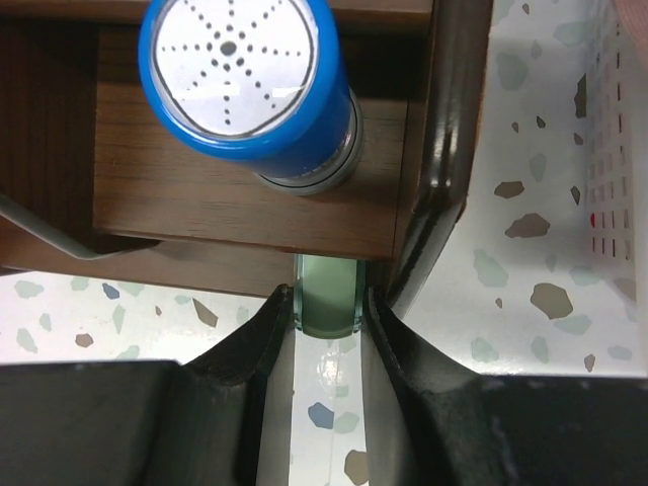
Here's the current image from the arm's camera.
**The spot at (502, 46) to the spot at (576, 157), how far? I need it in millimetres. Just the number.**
65

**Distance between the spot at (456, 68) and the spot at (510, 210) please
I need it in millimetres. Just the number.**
148

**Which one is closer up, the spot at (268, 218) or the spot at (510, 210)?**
spot at (268, 218)

